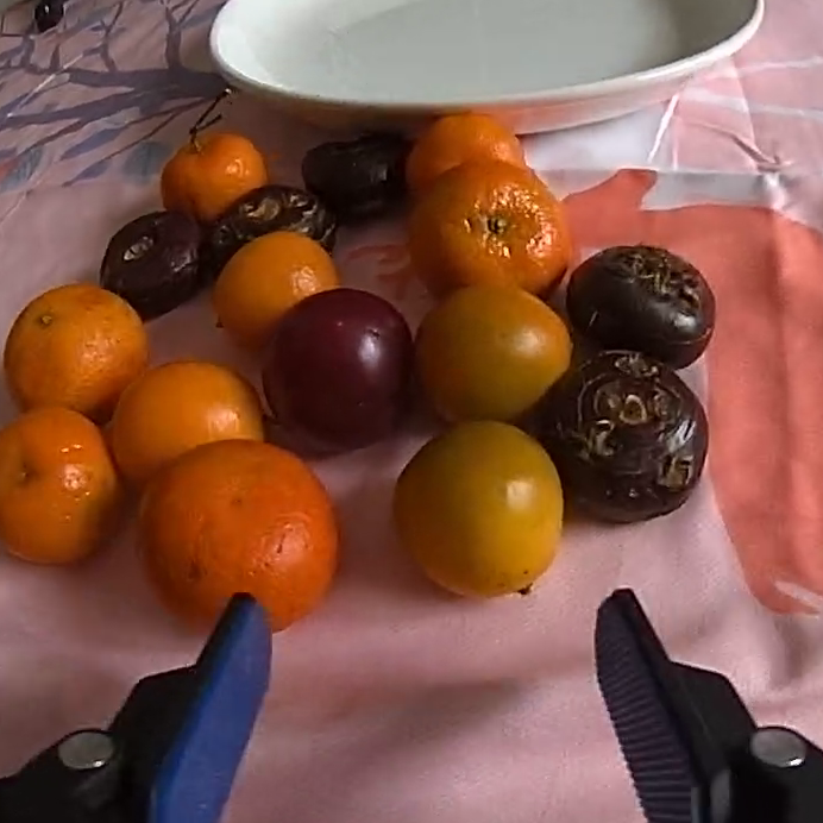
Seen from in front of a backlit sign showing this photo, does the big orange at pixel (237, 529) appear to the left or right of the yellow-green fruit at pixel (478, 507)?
left
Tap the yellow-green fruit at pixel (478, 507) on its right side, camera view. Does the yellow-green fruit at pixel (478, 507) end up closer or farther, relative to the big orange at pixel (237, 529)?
closer
